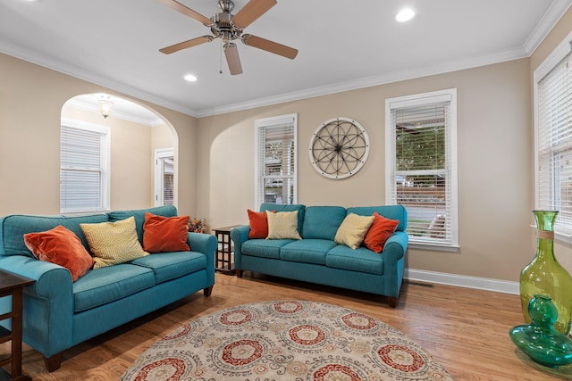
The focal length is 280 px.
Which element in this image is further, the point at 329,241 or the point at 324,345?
the point at 329,241

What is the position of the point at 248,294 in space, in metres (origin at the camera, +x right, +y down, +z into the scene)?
(-0.42, 1.19, 3.13)

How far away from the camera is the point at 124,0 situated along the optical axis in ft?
7.55

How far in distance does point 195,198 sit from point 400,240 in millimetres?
3978

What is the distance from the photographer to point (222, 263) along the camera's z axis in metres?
4.17

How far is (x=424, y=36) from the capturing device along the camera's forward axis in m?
2.81

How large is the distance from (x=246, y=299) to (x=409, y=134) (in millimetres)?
2923

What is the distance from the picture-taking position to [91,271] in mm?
2273

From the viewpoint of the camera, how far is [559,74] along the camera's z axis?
2516 millimetres

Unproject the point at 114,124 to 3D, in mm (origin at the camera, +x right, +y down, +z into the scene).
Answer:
(-3456, -1335, 5566)

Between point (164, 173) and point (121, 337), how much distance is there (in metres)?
4.53

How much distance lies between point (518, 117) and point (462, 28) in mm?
1245

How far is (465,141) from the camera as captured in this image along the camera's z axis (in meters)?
3.35

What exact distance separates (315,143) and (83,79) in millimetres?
3267

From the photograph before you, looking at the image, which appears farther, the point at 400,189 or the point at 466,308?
the point at 400,189

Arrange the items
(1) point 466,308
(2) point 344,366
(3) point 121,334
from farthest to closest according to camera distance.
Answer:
(1) point 466,308 → (3) point 121,334 → (2) point 344,366

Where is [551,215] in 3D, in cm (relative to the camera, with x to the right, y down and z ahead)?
(197, 19, 204)

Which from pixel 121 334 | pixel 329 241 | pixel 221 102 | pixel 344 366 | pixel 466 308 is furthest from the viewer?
pixel 221 102

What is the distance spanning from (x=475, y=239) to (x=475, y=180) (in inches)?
27.8

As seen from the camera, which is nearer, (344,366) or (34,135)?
(344,366)

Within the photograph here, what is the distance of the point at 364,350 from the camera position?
202 cm

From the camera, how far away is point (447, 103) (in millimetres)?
3465

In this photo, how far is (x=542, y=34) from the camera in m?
2.66
